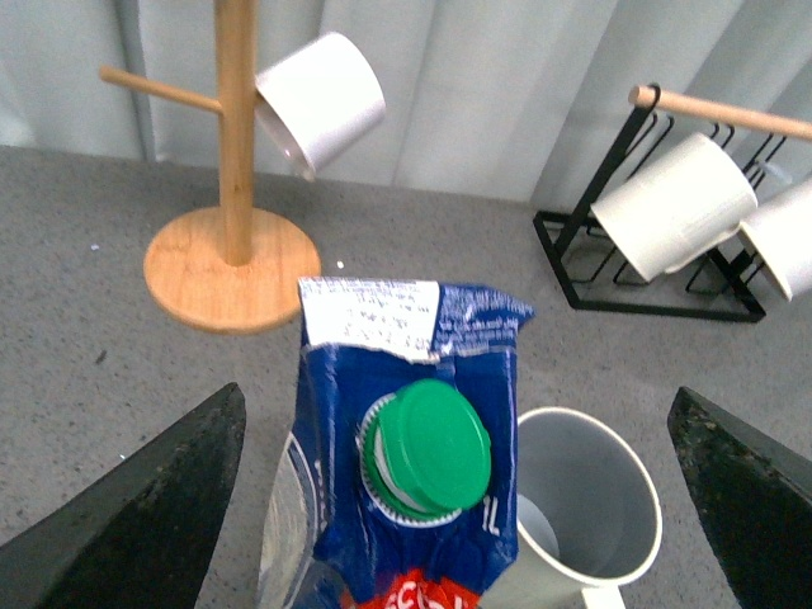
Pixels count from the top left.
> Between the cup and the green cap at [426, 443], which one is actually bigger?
the cup
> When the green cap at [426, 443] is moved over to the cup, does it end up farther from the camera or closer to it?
farther
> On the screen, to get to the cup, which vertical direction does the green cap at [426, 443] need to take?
up
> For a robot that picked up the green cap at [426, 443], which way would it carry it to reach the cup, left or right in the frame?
right
